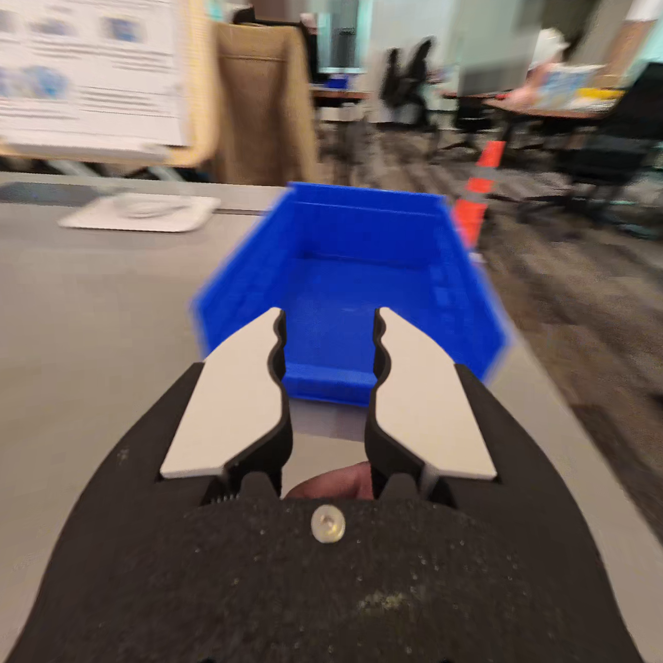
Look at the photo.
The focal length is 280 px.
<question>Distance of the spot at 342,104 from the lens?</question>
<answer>~199.0cm</answer>
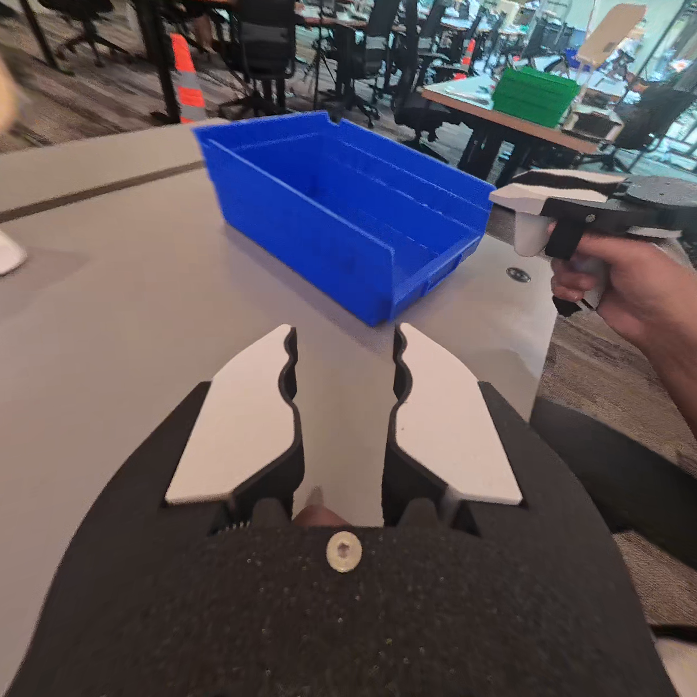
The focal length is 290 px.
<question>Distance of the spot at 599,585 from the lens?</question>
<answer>~4.8cm</answer>
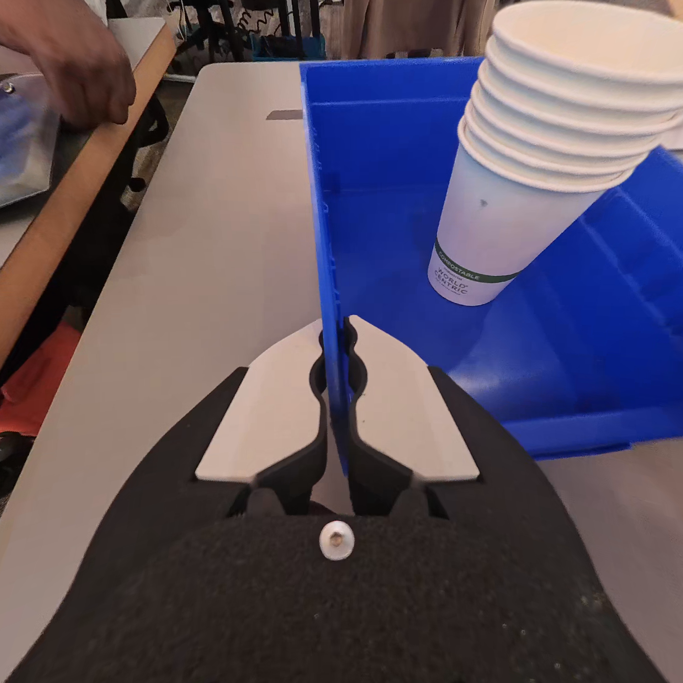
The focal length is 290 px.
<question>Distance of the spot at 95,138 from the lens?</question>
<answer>~29.2cm</answer>
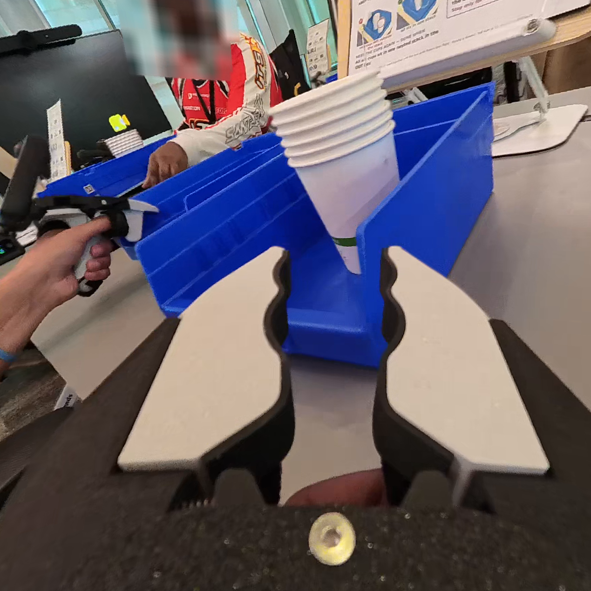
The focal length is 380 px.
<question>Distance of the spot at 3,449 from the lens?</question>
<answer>~40.9cm</answer>
